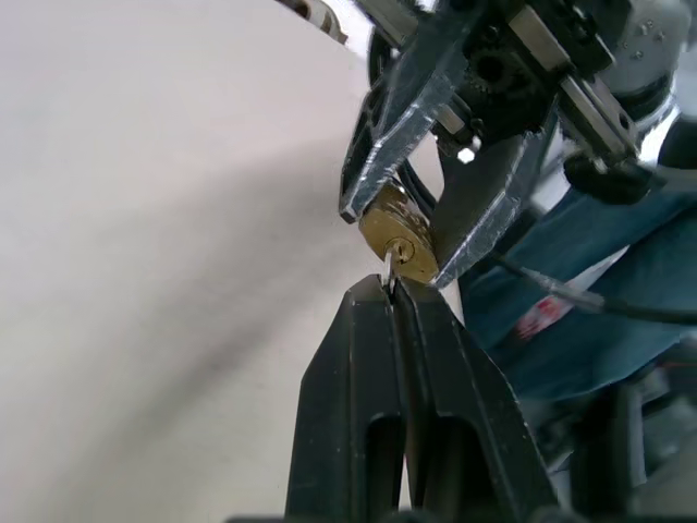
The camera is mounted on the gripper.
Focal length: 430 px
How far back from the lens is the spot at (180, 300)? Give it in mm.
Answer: 219 millimeters
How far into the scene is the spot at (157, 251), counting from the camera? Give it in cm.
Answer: 23.0 centimeters
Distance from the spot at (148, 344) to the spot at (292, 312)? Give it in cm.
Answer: 8.0 centimeters
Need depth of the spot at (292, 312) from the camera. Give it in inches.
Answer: 9.8 inches
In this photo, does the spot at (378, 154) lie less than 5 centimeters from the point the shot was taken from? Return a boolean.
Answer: false
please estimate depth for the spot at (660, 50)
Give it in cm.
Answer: 21.5 centimeters
